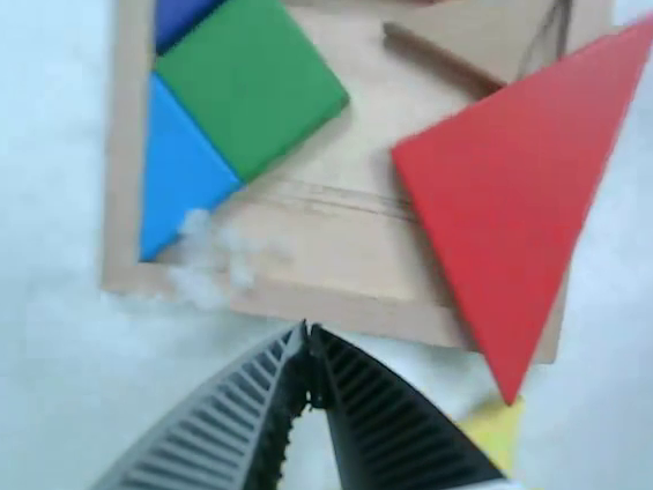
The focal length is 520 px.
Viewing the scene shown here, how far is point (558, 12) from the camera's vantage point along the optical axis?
0.138m

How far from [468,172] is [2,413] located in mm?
152

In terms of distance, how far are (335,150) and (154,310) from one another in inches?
2.73

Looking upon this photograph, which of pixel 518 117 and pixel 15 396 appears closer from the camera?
pixel 518 117

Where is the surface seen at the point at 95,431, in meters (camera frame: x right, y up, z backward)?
(-0.068, -0.055, -0.156)

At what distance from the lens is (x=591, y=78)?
131 mm

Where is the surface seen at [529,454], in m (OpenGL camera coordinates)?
(0.058, -0.059, -0.147)

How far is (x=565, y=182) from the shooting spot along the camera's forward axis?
133mm

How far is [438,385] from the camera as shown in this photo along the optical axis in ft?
0.485

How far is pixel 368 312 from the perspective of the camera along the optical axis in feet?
0.480

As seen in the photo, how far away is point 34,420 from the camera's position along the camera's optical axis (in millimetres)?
158

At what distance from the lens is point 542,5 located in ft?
0.440

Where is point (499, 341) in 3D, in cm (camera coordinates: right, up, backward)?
(4.6, -2.5, -13.6)

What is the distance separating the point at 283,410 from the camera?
0.103 meters

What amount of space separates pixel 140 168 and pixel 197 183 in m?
0.017

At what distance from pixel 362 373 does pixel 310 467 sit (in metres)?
0.059

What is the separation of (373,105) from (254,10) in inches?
1.55

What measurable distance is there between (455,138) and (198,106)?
69 mm

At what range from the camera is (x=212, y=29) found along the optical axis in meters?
0.140
